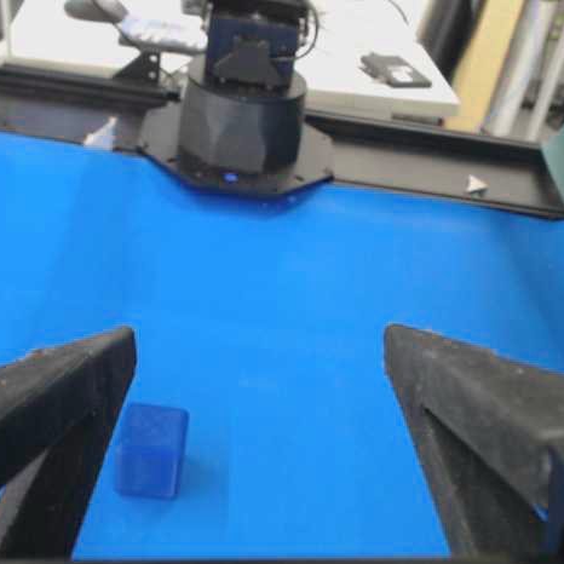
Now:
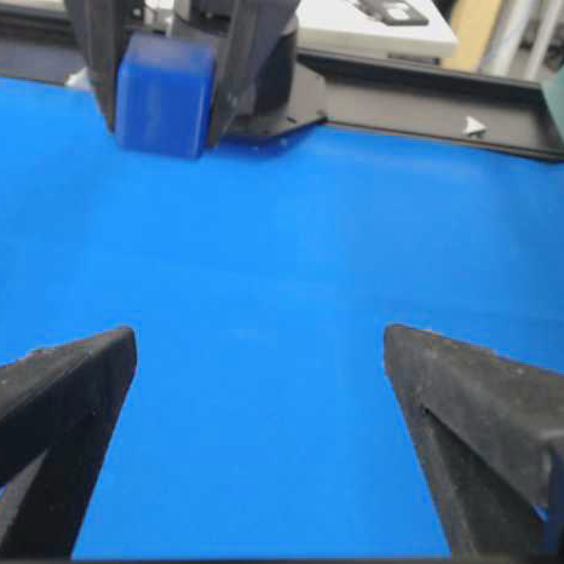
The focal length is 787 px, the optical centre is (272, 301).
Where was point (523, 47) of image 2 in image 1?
[525, 107]
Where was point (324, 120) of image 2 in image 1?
[331, 178]
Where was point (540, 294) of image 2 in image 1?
[541, 348]
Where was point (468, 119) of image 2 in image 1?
[470, 177]
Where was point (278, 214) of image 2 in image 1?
[286, 268]
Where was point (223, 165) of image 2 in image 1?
[233, 220]
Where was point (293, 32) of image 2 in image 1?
[302, 94]
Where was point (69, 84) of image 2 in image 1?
[87, 142]
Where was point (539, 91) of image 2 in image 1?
[538, 151]
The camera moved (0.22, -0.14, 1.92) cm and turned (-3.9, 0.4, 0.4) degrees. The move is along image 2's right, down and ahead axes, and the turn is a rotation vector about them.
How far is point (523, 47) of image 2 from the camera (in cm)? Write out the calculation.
In image 1: (525, 107)
Lens distortion: small
Corrected for the turn = (525, 107) rotated by (3.9, -0.4, -0.4) degrees = (522, 48)
Parallax in x = 522 − 523 = -1 px, too small to triangulate
Depth by eye ≈ 288.9 cm
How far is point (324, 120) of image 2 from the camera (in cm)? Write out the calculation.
In image 1: (331, 178)
Lens distortion: small
Corrected for the turn = (331, 178) rotated by (3.9, -0.4, -0.4) degrees = (325, 122)
Parallax in y = 122 − 120 = 2 px, too small to triangulate
Depth by eye ≈ 76.3 cm
